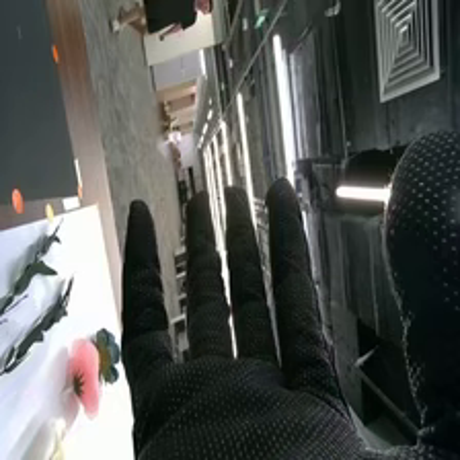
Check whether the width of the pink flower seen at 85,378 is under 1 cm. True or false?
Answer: False.
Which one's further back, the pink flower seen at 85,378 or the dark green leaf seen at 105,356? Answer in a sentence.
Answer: It would be the dark green leaf.
